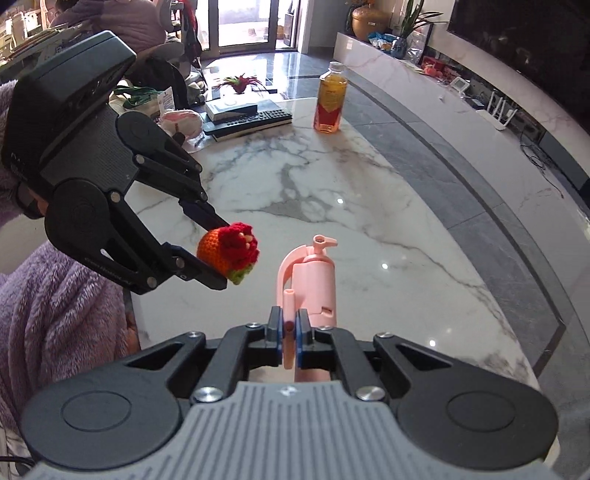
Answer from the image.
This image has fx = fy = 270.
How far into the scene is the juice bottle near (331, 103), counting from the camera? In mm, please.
Close to 578 millimeters.

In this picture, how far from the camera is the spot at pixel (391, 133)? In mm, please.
1460 millimeters, roughly.

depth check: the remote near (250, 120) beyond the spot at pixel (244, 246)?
Yes.

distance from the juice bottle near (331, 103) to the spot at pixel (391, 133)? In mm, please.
Just about 1071 millimeters.

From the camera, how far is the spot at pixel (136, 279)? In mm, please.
That's 135 millimeters.

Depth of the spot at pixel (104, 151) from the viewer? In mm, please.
Approximately 134 millimeters.

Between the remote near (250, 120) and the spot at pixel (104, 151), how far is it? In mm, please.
I'd say 535 millimeters.

